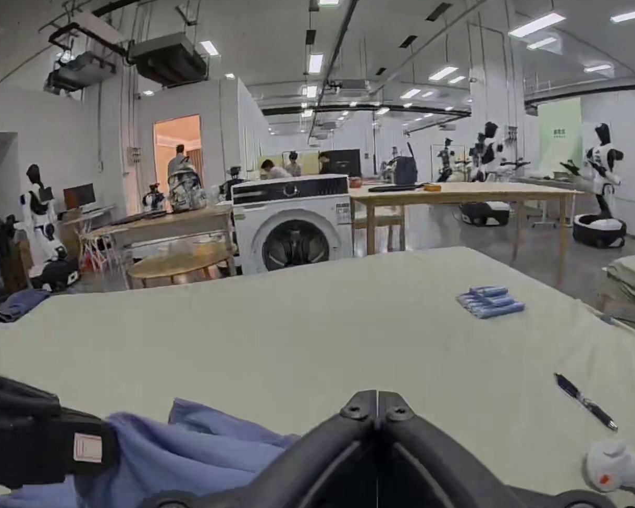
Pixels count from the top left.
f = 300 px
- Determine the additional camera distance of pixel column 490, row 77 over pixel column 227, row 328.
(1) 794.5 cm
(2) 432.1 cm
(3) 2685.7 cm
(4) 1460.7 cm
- (2) 432.1 cm
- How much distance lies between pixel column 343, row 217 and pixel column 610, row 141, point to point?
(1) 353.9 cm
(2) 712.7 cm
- (1) 353.9 cm
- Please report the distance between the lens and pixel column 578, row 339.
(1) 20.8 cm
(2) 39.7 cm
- (2) 39.7 cm
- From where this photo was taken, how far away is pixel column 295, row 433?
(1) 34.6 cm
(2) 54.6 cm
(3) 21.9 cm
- (1) 34.6 cm
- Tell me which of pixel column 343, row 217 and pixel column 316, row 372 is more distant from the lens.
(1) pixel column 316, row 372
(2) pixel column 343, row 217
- (2) pixel column 343, row 217
